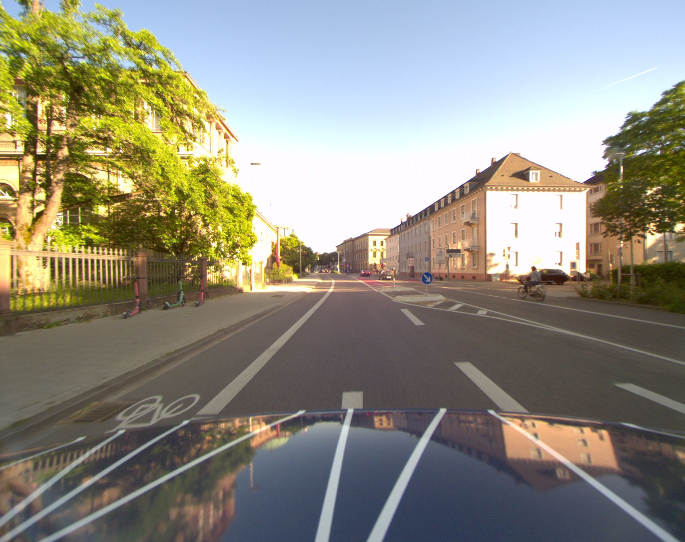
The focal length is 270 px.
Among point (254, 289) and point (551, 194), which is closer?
point (254, 289)

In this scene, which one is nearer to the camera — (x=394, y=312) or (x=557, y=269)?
(x=394, y=312)

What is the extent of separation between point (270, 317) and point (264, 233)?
1492 inches

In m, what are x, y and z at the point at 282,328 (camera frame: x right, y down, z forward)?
(-1.75, 1.71, 8.17)

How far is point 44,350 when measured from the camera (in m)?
5.65

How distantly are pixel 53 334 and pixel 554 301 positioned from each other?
17.0m

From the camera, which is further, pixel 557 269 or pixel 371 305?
pixel 557 269

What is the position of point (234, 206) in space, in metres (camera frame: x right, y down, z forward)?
(-5.77, -3.46, 14.86)

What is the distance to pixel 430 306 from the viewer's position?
11.8 metres

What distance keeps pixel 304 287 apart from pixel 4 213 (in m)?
21.7

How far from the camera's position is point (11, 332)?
243 inches

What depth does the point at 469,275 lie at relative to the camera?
118 ft

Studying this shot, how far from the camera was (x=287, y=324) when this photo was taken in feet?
28.6

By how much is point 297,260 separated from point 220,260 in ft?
127

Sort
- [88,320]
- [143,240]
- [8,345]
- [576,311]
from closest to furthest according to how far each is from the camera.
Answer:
[8,345]
[88,320]
[576,311]
[143,240]

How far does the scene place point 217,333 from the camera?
23.7 ft

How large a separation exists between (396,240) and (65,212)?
71136mm

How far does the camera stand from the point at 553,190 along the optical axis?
31727 mm

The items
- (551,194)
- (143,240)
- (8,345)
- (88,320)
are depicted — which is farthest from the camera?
(551,194)

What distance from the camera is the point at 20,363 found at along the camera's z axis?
4.90 m

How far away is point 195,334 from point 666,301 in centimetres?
1618

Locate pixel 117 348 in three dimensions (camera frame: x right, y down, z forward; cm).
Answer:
(-466, 160, 584)

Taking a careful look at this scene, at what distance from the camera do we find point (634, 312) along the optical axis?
9.87m
